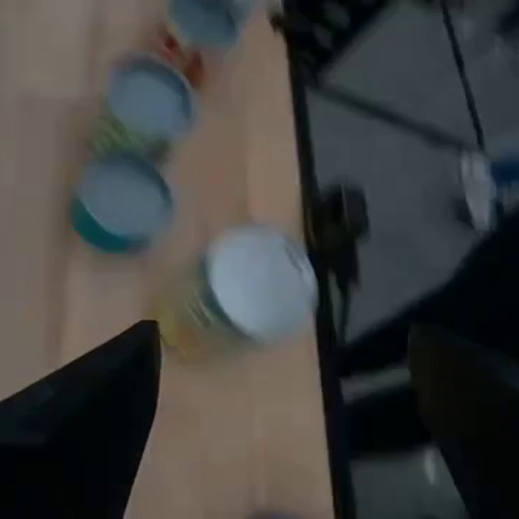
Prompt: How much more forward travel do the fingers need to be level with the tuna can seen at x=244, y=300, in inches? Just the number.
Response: 5.0

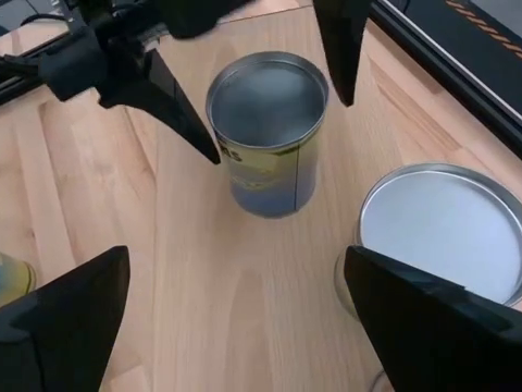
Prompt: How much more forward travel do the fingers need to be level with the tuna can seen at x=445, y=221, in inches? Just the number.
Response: 1.8

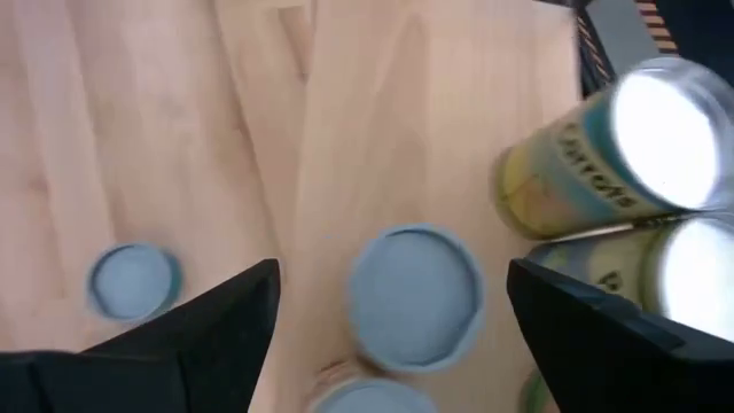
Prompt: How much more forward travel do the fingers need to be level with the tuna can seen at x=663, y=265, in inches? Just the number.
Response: 1.3

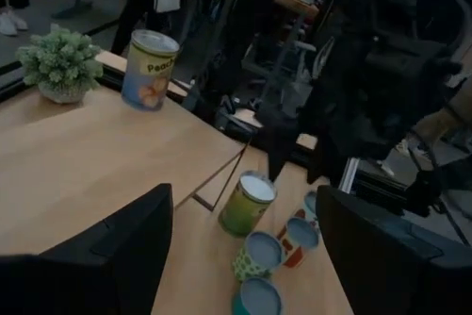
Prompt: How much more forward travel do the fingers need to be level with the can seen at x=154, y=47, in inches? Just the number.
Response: 13.5

